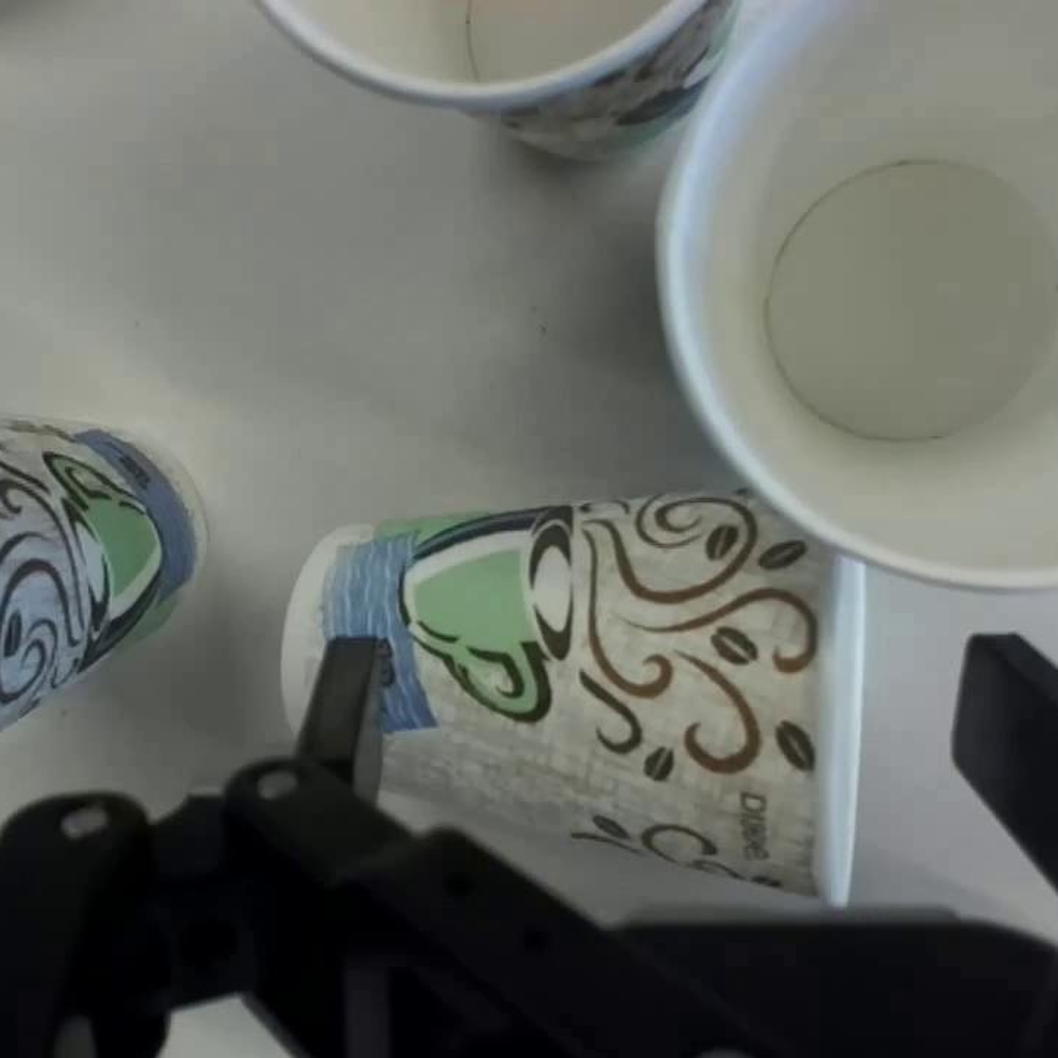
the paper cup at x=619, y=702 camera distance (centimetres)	20.3
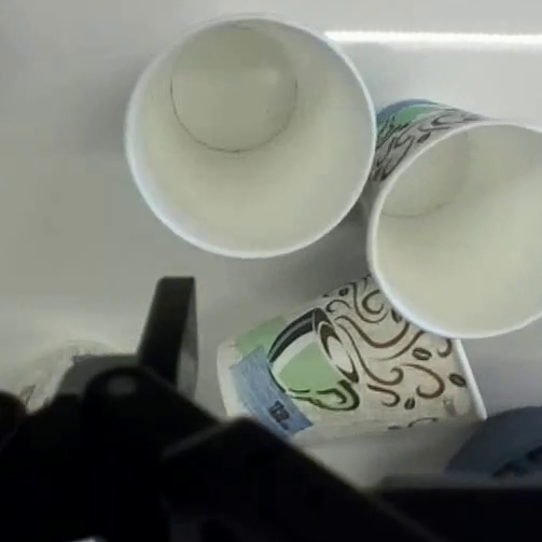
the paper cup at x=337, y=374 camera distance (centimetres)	36.7
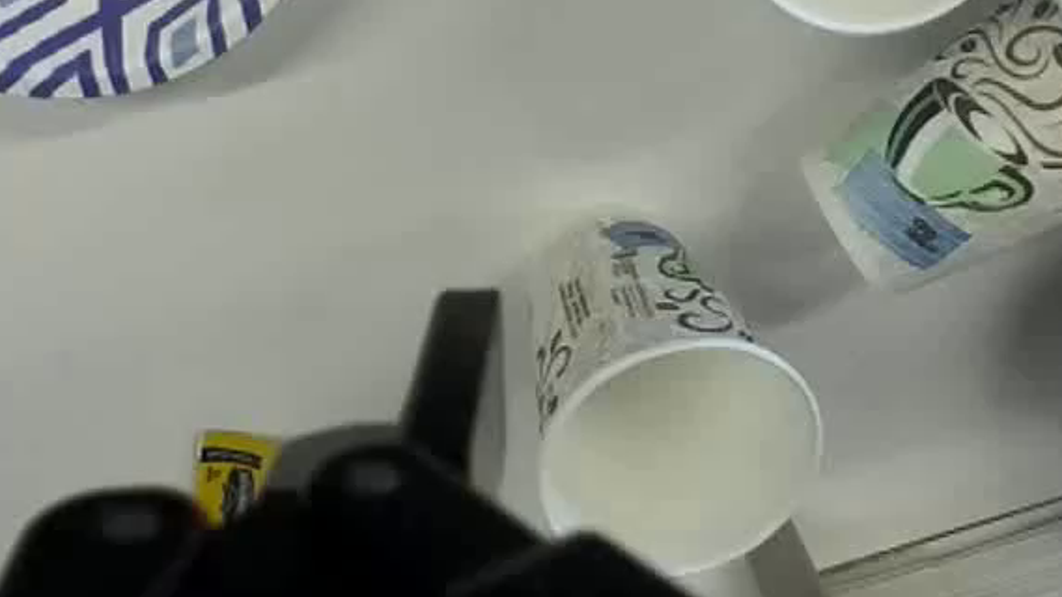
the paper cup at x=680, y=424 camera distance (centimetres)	48.3
